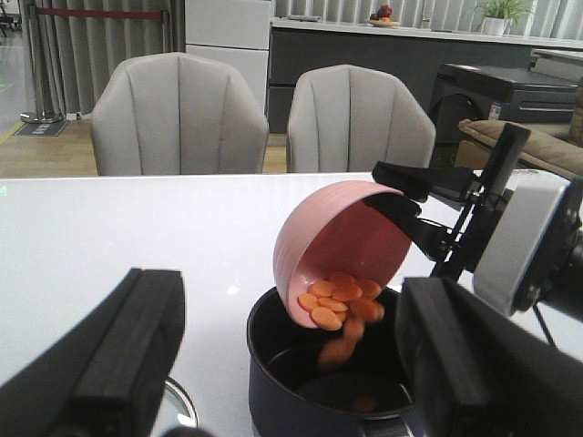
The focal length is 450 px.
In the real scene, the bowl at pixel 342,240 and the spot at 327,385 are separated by 0.15 meters, point to point.
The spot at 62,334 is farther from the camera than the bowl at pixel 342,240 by 0.08 meters.
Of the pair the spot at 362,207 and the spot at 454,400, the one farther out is the spot at 362,207.
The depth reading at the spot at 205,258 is 0.64 meters.
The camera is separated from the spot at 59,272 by 0.58 meters.
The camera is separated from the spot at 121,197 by 0.80 meters.
